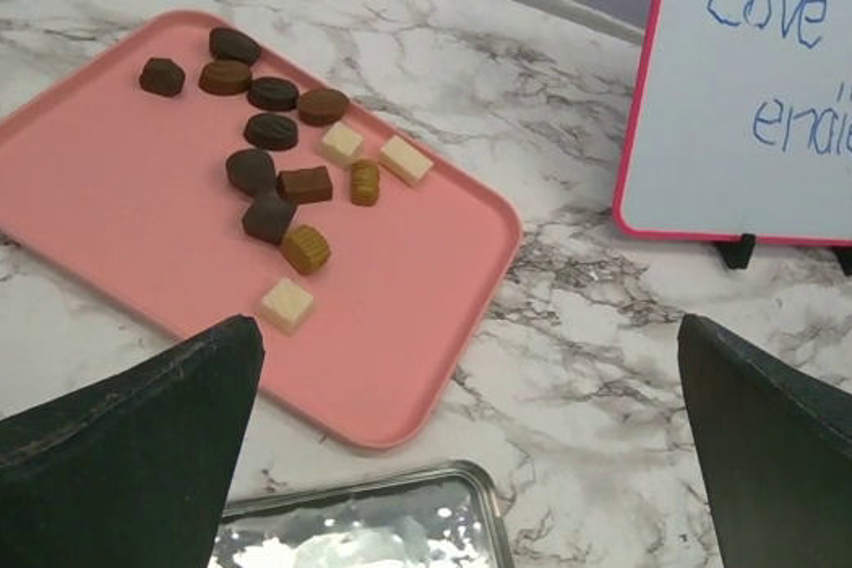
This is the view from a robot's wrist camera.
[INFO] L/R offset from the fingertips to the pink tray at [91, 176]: left 9.5 inches
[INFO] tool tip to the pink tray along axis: 8.8 inches
